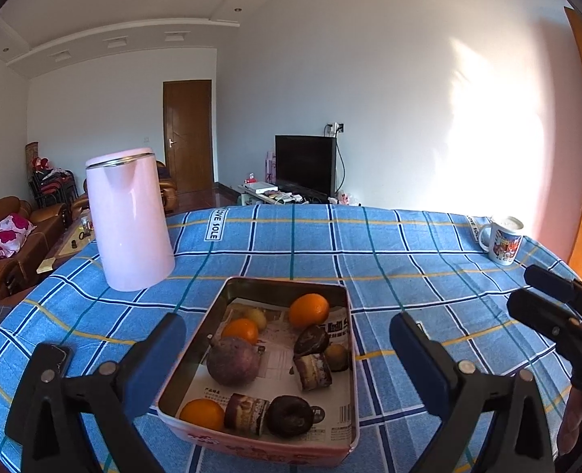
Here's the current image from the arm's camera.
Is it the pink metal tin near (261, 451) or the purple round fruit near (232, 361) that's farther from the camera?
purple round fruit
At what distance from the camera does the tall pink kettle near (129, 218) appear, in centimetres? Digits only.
30.7
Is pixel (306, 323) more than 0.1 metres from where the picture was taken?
yes
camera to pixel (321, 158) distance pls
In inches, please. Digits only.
68.4
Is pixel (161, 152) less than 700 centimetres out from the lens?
yes
